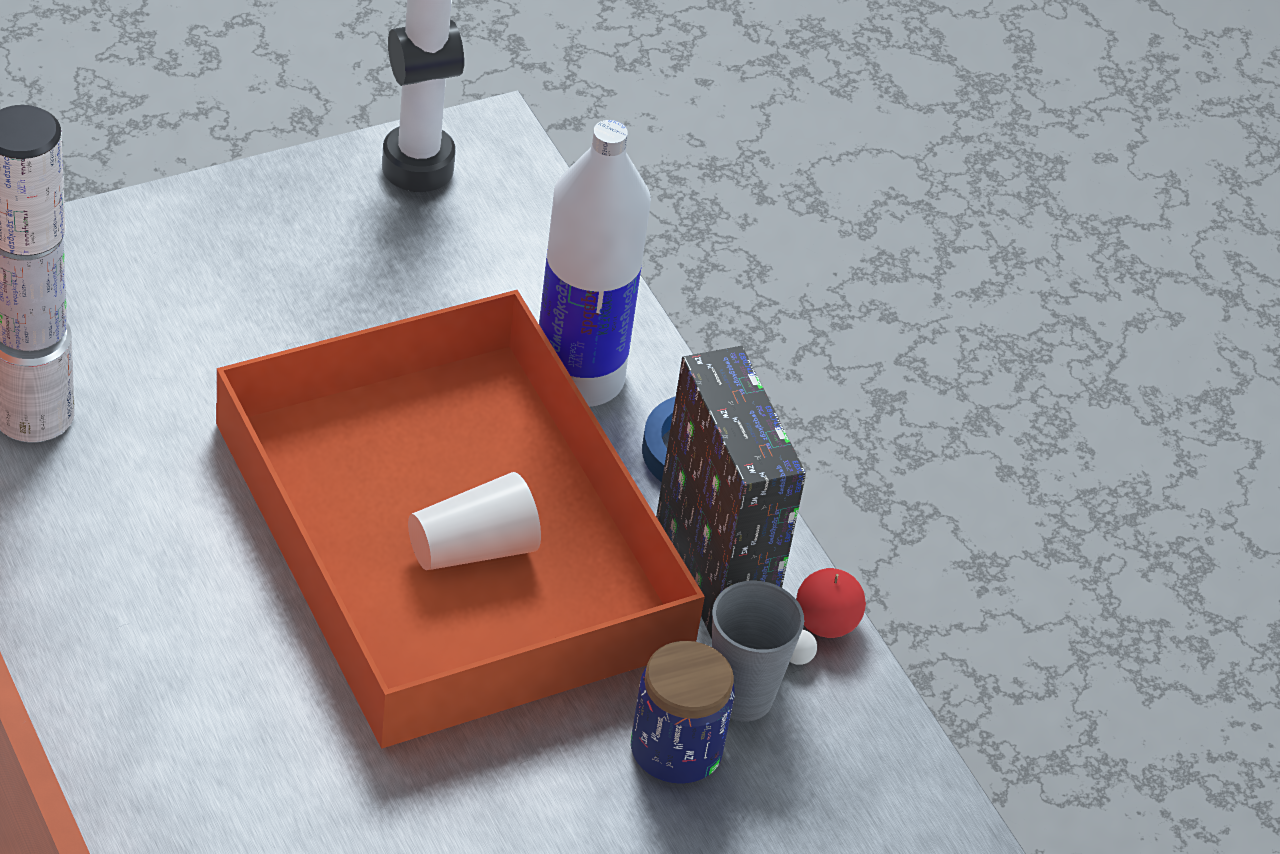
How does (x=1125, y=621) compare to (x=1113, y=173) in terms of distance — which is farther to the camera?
(x=1113, y=173)

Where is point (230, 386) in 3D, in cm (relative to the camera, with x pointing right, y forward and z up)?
(-37.0, 288.3, 3.7)

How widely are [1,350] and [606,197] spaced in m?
0.555

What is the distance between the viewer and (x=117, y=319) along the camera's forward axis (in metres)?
3.029

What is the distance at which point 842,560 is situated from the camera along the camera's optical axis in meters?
3.825

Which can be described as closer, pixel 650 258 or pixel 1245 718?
pixel 1245 718

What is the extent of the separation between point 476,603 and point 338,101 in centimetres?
159.0

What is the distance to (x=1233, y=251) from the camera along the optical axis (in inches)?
167.98

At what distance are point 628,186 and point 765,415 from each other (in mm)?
258

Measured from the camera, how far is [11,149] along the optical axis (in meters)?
2.660

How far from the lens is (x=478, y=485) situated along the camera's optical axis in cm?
292.9

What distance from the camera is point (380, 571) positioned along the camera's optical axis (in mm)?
2848

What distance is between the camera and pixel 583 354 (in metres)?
2.961

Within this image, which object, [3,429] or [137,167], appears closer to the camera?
[3,429]

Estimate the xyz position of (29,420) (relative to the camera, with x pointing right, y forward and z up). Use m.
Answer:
(-0.552, 2.886, 0.006)

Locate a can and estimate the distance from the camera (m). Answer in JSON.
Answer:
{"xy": [37, 391], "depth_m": 2.860}

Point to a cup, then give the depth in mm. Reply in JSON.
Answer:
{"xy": [477, 525], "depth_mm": 2815}

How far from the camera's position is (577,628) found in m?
2.827

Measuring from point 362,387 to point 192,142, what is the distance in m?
1.294
